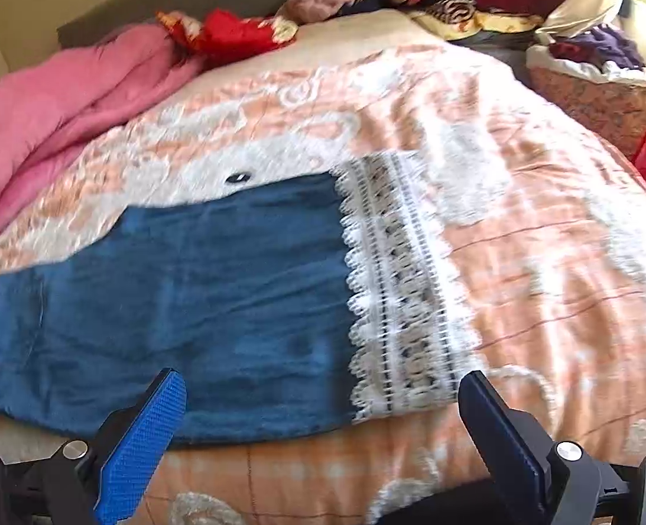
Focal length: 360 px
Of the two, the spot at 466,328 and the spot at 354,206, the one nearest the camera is the spot at 466,328.
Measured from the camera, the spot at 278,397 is 19 cm away.
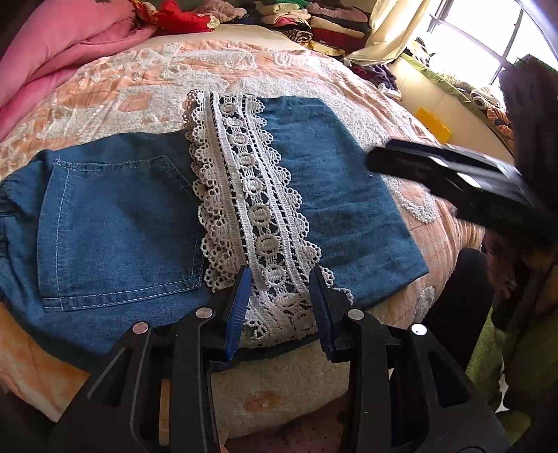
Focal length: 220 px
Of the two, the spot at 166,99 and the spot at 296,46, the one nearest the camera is the spot at 166,99.
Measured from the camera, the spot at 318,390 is 12 cm away.
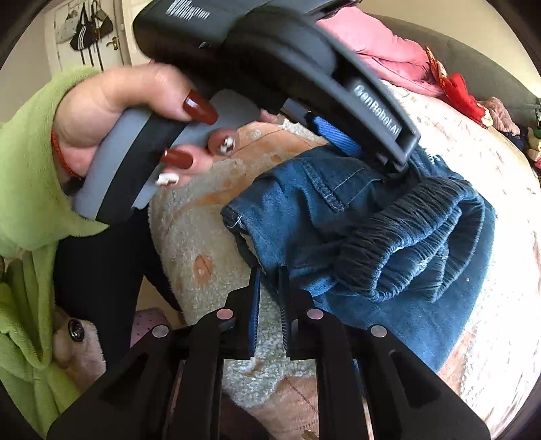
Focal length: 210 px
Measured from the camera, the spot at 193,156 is 8 cm away.
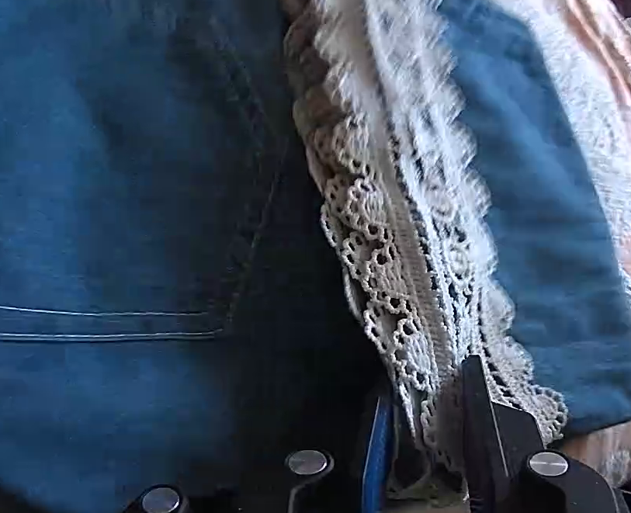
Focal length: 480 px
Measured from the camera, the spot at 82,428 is 9 cm away.
